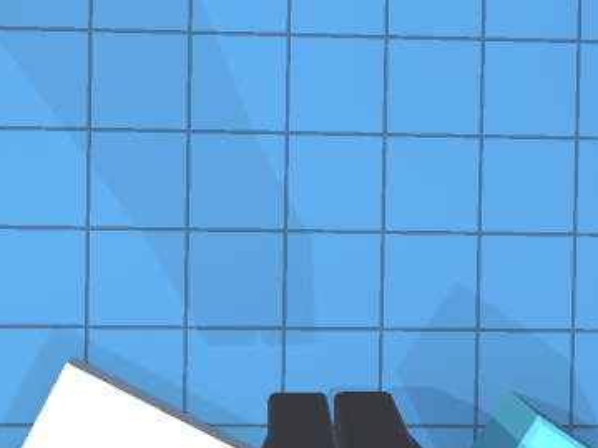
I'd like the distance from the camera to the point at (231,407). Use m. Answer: Around 0.147 m.
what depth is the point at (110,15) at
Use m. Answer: Around 0.141 m.
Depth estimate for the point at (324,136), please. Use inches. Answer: Around 5.7 in.
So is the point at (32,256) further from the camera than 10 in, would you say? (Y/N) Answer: N.
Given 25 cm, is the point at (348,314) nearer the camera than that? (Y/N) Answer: Y.
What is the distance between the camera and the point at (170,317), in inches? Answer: Around 5.7 in.
